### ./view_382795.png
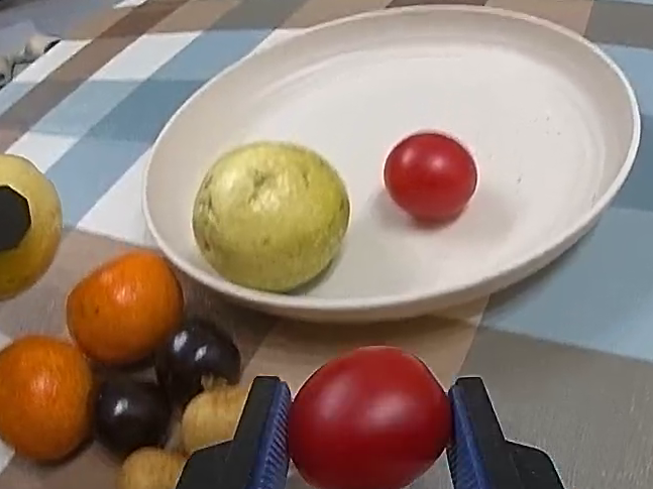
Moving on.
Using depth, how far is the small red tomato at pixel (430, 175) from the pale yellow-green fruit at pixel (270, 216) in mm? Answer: 58 mm
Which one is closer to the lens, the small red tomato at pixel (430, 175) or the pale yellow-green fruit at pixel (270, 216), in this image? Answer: the pale yellow-green fruit
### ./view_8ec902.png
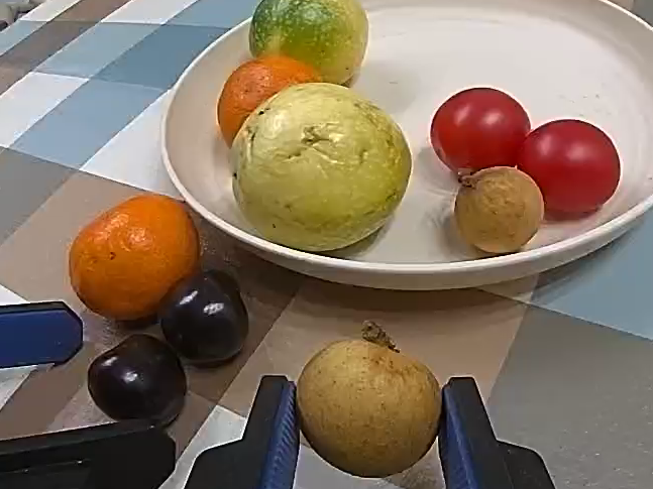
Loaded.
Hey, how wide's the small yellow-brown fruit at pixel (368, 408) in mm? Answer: 29 mm
